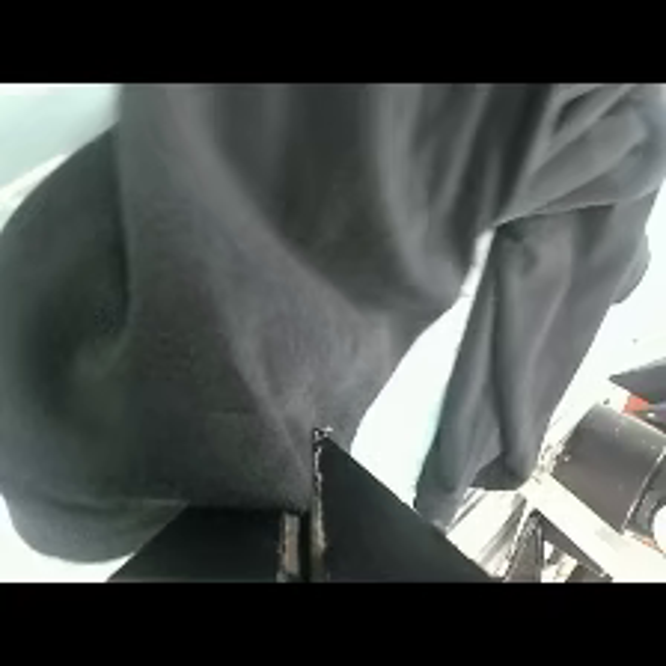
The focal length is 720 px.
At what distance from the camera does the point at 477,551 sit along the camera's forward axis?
0.579m

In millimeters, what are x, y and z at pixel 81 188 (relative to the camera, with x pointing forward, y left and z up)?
(155, 50, 34)

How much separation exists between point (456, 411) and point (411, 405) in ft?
0.161

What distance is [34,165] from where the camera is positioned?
149 millimetres

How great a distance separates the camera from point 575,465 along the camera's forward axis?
1.993 ft

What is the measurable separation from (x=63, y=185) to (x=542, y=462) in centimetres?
52.1

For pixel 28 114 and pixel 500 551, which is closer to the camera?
pixel 28 114

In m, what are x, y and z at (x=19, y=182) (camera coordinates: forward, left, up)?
(0.148, 0.060, 0.034)

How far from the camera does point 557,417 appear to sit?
58.3 centimetres

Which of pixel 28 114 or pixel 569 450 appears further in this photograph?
pixel 569 450

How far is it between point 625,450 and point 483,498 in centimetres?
15.0

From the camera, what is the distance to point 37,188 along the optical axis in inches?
5.95

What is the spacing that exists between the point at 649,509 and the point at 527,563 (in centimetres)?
13.3

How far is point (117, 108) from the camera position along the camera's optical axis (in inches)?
6.20

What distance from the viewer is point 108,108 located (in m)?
0.156

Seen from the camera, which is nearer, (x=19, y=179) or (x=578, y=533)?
(x=19, y=179)

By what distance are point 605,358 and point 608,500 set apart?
126mm

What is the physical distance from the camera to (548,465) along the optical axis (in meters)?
0.608

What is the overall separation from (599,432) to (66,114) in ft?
1.845

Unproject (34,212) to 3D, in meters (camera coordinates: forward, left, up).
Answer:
(0.151, 0.059, 0.028)

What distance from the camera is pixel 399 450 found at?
1.238 ft
